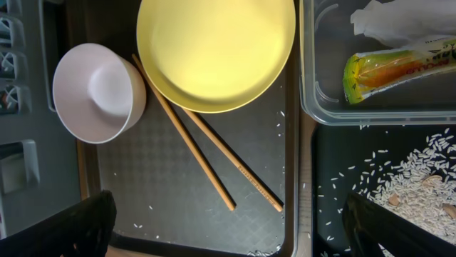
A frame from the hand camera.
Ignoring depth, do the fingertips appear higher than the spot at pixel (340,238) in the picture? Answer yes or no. yes
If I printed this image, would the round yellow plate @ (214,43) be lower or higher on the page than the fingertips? higher
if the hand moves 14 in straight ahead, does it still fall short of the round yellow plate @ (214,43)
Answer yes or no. no
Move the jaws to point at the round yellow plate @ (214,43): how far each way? left by 0.6 in, up by 1.9 in
